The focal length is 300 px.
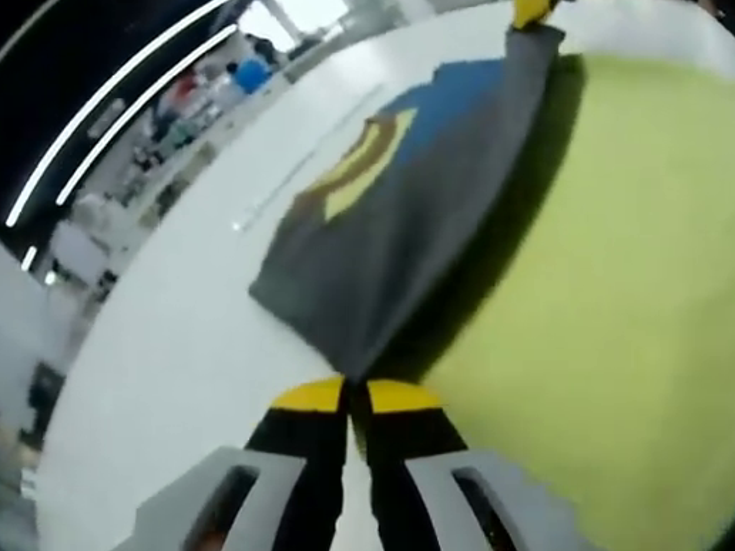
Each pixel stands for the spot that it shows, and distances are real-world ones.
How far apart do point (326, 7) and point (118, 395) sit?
17.180 ft

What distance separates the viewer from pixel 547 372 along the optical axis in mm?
96

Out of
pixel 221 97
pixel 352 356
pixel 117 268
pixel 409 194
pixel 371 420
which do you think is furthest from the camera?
pixel 221 97

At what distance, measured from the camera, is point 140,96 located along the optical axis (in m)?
3.660

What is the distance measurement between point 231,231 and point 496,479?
14.05 inches

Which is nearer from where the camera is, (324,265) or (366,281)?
(366,281)

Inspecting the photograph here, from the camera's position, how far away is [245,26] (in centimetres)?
382.3

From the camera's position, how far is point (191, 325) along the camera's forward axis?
0.259 meters

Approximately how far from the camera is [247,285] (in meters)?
0.243

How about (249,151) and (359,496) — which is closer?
(359,496)

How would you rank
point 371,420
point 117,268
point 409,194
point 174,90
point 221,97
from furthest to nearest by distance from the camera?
point 174,90, point 221,97, point 117,268, point 409,194, point 371,420

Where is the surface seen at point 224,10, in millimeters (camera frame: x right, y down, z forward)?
(-2539, -4720, 3395)

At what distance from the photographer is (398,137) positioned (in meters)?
0.244

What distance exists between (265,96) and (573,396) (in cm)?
244.6

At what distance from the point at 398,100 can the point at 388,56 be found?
0.982ft

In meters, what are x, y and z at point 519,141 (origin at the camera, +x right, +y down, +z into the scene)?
(0.091, -0.077, 0.151)

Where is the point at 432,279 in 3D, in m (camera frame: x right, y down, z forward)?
(0.030, 0.002, 0.138)

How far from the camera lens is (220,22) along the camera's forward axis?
139.26 inches

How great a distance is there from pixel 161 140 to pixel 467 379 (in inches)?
246.09

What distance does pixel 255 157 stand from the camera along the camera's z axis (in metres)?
0.491

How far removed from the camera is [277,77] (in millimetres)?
1913

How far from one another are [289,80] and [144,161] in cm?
427.5

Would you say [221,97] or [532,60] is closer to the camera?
[532,60]
